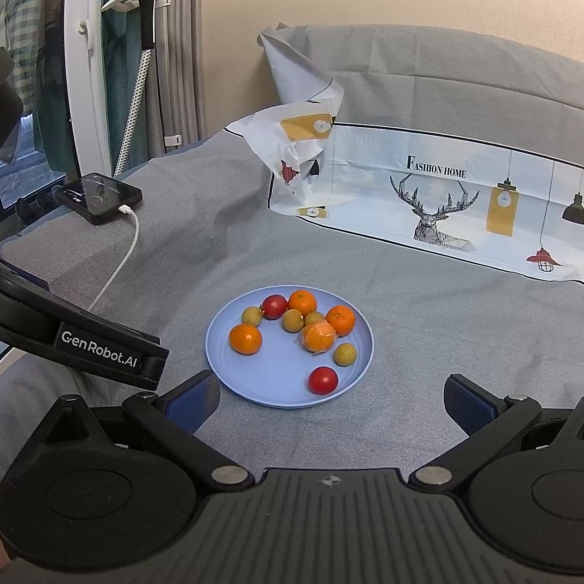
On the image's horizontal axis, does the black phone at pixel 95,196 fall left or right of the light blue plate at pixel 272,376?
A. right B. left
B
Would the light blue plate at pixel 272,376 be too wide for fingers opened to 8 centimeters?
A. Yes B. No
A
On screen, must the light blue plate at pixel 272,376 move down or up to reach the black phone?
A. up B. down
A
